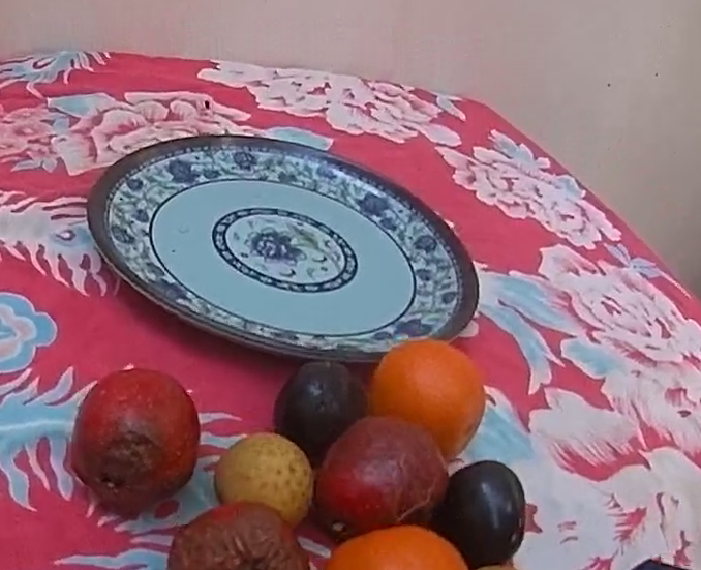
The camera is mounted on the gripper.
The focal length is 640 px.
farther one between the spot at pixel (492, 62) and the spot at pixel (118, 367)	the spot at pixel (492, 62)
the spot at pixel (125, 54) depth estimate	38 centimeters
the spot at pixel (544, 401) depth	23 centimeters
